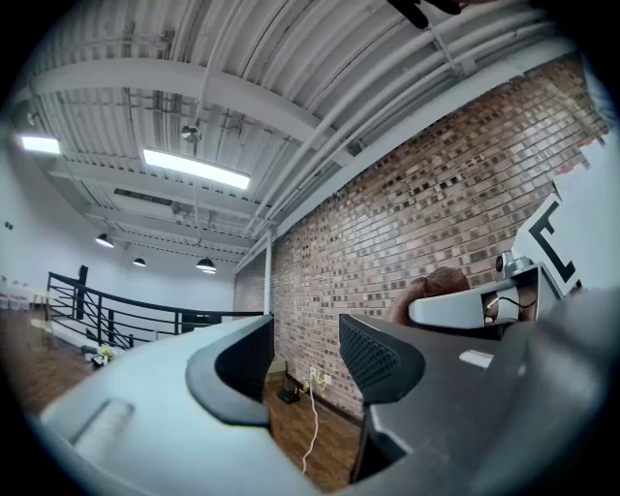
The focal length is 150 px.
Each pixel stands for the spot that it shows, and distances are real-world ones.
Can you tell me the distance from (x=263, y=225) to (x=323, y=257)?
1633 millimetres

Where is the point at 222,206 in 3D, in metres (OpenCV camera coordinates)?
(-1.527, -0.675, 2.293)

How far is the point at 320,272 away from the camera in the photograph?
1.593m

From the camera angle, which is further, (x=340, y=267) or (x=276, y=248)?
(x=276, y=248)

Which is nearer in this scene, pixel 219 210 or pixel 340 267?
pixel 340 267

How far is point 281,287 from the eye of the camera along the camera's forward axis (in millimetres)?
2345

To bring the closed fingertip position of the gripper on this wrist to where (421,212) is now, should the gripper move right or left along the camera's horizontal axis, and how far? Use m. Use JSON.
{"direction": "right", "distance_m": 0.743}

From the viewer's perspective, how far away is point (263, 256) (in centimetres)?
344.0

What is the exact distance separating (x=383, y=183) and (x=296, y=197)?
1769mm

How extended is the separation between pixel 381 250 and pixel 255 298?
3.422 m

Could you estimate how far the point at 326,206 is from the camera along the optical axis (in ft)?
5.540

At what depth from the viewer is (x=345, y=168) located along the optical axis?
153.0 centimetres

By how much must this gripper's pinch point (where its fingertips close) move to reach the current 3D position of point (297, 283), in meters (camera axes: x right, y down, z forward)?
(-0.169, 0.460, 1.823)

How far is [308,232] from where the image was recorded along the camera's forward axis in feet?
6.358

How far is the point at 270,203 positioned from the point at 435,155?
2.643m

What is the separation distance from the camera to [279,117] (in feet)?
3.305

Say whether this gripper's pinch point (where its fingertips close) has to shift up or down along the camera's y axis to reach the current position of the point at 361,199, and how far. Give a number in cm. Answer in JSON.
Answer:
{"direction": "up", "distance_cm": 48.2}

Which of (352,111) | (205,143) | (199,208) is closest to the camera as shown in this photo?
(352,111)

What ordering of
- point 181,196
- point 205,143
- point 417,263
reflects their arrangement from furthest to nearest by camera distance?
point 181,196, point 205,143, point 417,263

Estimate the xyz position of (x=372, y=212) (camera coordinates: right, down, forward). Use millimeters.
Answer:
(527, -277, 1161)

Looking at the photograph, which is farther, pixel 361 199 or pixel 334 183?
pixel 334 183

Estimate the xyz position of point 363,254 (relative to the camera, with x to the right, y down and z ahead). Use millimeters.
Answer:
(447, 74, 1169)

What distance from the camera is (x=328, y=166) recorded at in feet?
6.455

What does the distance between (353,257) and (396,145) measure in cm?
107.4

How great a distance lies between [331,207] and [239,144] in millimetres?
1422

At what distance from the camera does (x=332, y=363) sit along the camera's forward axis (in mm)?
1162

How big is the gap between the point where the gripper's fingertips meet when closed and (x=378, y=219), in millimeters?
1162
